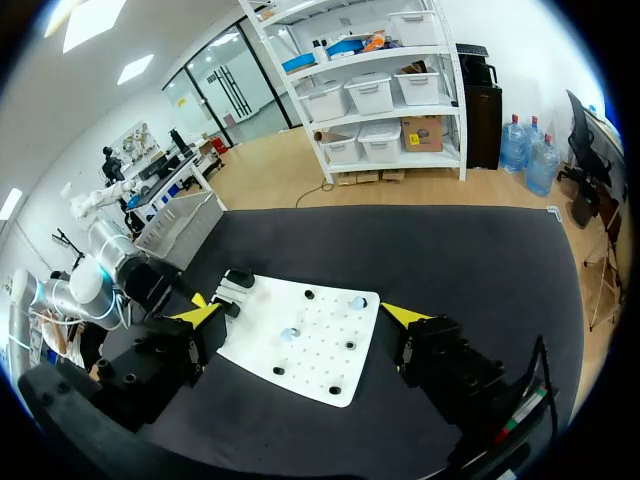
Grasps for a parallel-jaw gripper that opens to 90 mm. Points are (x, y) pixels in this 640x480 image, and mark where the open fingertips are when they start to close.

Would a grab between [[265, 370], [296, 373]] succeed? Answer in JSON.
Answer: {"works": true}

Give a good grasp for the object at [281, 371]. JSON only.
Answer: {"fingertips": [[279, 382], [281, 360]]}

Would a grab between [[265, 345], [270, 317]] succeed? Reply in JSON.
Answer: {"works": false, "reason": "misses"}

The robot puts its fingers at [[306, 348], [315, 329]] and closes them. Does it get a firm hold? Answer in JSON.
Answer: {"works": false, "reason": "misses"}

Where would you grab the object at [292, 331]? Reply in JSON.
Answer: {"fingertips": [[288, 352], [296, 314]]}

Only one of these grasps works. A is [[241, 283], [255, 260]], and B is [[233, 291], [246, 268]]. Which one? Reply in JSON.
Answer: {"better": "B", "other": "finger_hits_object"}

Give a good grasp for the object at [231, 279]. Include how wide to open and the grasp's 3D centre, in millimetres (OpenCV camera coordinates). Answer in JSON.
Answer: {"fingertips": [[239, 300], [251, 263]], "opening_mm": 77, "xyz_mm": [-111, 86, 362]}

